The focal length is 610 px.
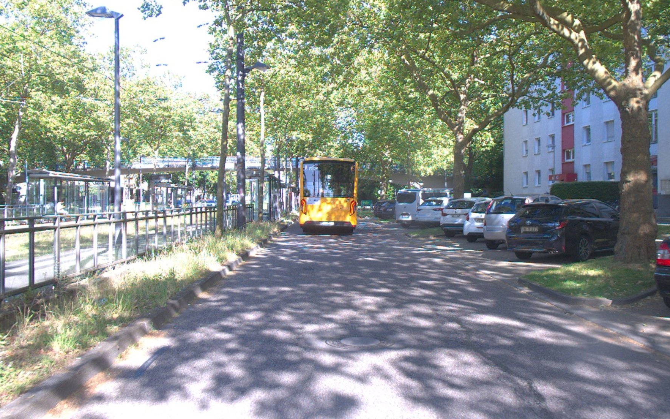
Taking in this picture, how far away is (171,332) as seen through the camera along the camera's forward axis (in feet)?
22.9

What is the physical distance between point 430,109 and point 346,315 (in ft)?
89.0

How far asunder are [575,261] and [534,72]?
20425mm

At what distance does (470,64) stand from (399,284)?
18244mm

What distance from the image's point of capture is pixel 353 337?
6.82 m

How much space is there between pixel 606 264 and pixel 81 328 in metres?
9.83

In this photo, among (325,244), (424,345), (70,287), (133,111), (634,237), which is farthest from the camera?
(133,111)

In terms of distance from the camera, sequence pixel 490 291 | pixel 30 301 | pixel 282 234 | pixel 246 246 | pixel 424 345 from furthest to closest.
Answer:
1. pixel 282 234
2. pixel 246 246
3. pixel 490 291
4. pixel 30 301
5. pixel 424 345

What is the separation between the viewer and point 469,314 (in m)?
8.26

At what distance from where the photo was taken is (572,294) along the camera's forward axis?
9190 mm

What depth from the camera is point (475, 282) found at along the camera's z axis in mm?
11478

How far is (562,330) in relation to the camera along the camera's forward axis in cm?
726

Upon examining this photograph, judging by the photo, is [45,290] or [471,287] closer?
[45,290]

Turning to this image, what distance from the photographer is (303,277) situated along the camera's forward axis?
11.9 meters

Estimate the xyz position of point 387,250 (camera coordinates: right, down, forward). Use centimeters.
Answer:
(156, 117, 1836)

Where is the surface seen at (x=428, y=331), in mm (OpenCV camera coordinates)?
(1081, 1342, 7118)

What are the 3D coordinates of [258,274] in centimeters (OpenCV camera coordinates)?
(-154, 124, 1243)

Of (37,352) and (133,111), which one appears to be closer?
(37,352)

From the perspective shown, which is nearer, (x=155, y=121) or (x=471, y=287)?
(x=471, y=287)

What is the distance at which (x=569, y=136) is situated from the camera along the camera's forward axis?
4904cm

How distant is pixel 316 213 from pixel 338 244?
5.42 meters

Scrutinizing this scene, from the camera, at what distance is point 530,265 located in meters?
13.7

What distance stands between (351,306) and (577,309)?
10.3 feet
